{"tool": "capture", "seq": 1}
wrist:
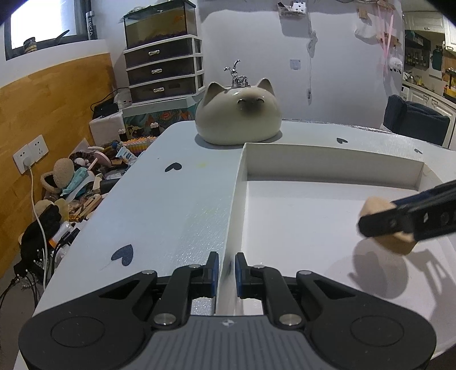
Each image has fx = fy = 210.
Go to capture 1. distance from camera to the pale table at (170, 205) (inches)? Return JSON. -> {"result_in": 11}
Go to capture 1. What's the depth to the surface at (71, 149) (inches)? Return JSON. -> {"result_in": 30}
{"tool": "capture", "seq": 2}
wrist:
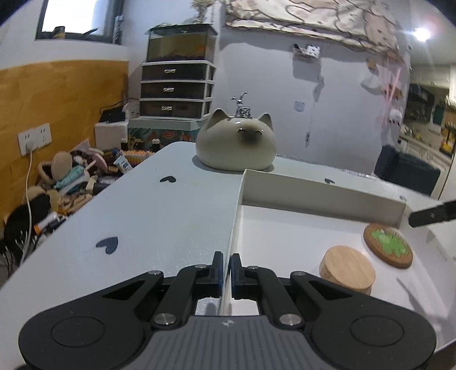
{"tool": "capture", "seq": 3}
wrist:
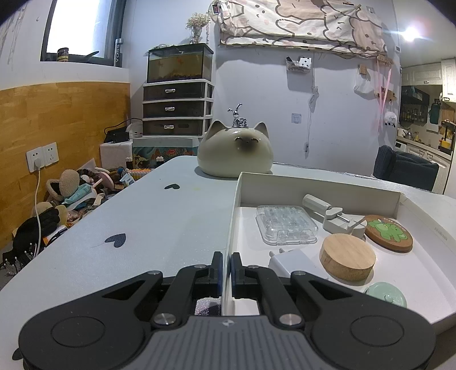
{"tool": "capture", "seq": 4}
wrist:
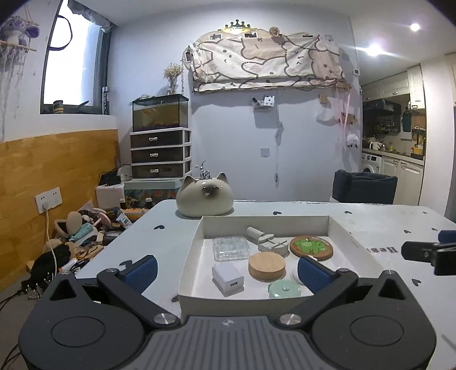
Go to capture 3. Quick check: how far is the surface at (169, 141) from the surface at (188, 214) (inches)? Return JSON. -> {"result_in": 29}
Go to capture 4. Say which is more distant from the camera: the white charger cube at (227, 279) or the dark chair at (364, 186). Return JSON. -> {"result": "dark chair"}
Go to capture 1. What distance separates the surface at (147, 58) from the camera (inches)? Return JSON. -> {"result_in": 28}
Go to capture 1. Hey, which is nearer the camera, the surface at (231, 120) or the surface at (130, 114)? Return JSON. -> {"result": "surface at (231, 120)"}
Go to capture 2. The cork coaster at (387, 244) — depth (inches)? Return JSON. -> {"result_in": 10}
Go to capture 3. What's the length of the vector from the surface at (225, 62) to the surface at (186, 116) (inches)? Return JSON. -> {"result_in": 16}
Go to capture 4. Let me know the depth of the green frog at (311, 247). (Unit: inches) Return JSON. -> {"result_in": 17}
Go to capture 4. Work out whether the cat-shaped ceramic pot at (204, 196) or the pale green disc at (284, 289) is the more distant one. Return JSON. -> {"result": "cat-shaped ceramic pot"}
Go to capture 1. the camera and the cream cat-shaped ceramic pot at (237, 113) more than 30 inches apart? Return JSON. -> {"result": false}
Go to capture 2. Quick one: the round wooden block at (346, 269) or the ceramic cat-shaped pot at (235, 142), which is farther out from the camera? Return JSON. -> {"result": "ceramic cat-shaped pot"}
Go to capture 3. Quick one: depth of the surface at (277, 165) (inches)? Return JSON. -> {"result_in": 23}
